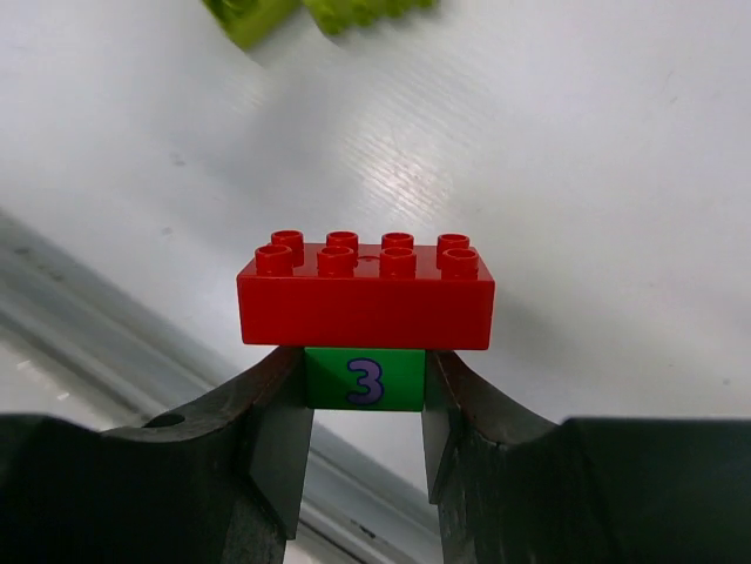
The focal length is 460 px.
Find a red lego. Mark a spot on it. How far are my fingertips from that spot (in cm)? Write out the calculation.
Where the fingertips would meet: at (367, 338), depth ≈ 14.9 cm
Red lego: at (397, 293), depth ≈ 11.6 cm
Forward = object depth − fingertip depth = 11.6 − 14.9 = -3.3 cm
Right of the fingertips ≈ 0.9 cm
Down from the fingertips ≈ -1.5 cm
Distance = √(forward² + right² + down²) = √((-3.3)² + 0.9² + (-1.5)²) = 3.7 cm
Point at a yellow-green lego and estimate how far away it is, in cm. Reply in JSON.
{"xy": [247, 20], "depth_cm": 22.6}
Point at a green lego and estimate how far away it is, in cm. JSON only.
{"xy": [347, 378], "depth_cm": 12.7}
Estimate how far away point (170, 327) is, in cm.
26.6
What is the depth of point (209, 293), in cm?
25.9
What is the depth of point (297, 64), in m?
0.24
